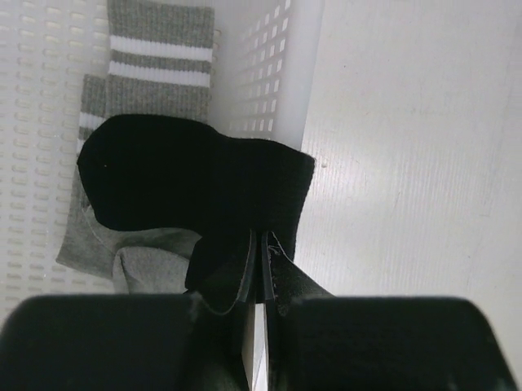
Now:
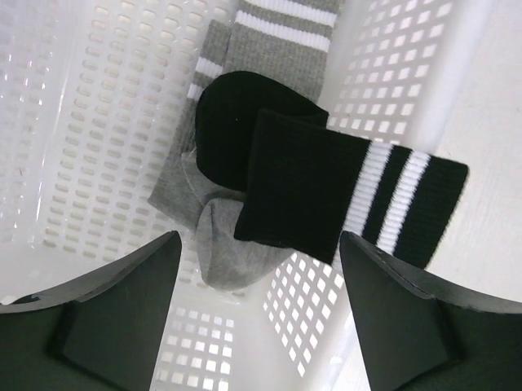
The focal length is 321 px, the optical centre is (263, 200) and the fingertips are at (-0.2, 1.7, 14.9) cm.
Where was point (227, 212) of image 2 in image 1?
[136, 259]
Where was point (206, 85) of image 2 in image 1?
[87, 138]
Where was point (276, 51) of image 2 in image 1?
[154, 96]
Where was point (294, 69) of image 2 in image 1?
[176, 110]
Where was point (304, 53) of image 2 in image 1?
[184, 92]
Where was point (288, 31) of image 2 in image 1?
[164, 73]
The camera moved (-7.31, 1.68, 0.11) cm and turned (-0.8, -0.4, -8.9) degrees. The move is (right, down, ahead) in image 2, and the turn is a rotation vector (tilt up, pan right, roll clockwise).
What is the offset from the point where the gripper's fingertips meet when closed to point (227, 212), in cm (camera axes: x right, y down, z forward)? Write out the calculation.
In image 1: (136, 259)
Lens distortion: small
With the camera's turn undone = (136, 259) rotated by (0.8, 0.4, 8.9) degrees = (132, 234)
Shift in x = 132 - 227 = -95 px
Pixels from centre = 132 - 263 = -131 px
Depth = (focal length · move right - pixels from centre · move ahead) / shift = (321 · (-7.31) - (-131) · 0.11) / (-95) = (-2346.51 - (-14.41)) / (-95) = -2332.1 / (-95) = 24.5 cm
Right of the camera = (x - centre x) · depth / focal length = (227 - 263) · 24.5 / 321 = -2.7 cm
Down from the camera = (y - centre y) · depth / focal length = (212 - 200) · 24.5 / 321 = 0.9 cm
Offset = (right, down, depth) - fingertips = (-2.7, 0.9, 24.5) - (-0.2, 1.7, 14.9) = (-2.5, -0.8, 9.6) cm
Would the fingertips close on that exact spot? no
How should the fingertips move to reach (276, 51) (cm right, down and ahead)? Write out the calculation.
In image 1: (154, 96)
Lens distortion: small
With the camera's turn undone = (154, 96) rotated by (0.8, 0.4, 8.9) degrees = (174, 76)
Shift in x = 174 - 276 = -102 px
Pixels from centre = 174 - 263 = -89 px
Depth = (focal length · move right - pixels from centre · move ahead) / shift = (321 · (-7.31) - (-89) · 0.11) / (-102) = (-2346.51 - (-9.79)) / (-102) = -2336.72 / (-102) = 22.9 cm
Right of the camera = (x - centre x) · depth / focal length = (276 - 263) · 22.9 / 321 = 0.9 cm
Down from the camera = (y - centre y) · depth / focal length = (51 - 200) · 22.9 / 321 = -10.6 cm
Offset = (right, down, depth) - fingertips = (0.9, -10.6, 22.9) - (-0.2, 1.7, 14.9) = (1.1, -12.3, 8.0) cm
Would the fingertips close on that exact spot? no
